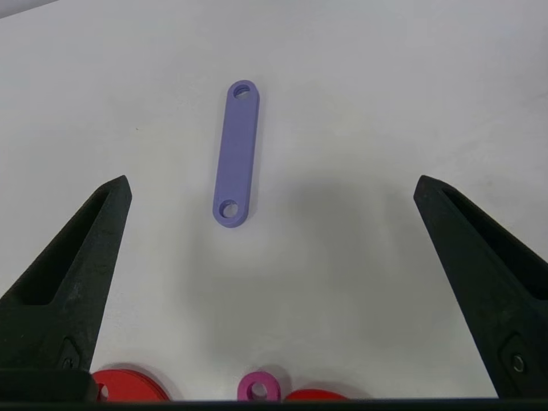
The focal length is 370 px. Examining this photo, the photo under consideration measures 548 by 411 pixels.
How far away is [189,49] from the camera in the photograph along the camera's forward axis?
24.2 cm

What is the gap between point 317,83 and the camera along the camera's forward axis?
0.698ft

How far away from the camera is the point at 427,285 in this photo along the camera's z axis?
165 millimetres

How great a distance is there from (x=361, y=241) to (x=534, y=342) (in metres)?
0.104

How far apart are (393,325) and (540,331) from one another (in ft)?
0.308

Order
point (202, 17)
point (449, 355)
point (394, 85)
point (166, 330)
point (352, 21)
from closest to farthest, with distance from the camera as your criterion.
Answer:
1. point (449, 355)
2. point (166, 330)
3. point (394, 85)
4. point (352, 21)
5. point (202, 17)

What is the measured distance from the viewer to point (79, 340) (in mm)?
78

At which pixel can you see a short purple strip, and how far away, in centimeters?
(236, 154), 19.9 centimeters

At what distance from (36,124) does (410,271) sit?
0.257m

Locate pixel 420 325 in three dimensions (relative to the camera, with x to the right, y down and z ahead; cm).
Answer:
(6.1, 5.1, 16.0)

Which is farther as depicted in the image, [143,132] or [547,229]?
[143,132]

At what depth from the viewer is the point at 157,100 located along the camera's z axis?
0.762 ft

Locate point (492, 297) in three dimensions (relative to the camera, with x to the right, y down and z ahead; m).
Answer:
(0.049, 0.020, 0.086)

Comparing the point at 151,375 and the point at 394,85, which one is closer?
the point at 151,375

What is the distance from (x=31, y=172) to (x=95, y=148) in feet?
0.162

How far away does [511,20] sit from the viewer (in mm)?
204

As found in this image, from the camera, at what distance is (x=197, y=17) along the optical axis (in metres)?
0.252

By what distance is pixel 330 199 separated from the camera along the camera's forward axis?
18.7cm
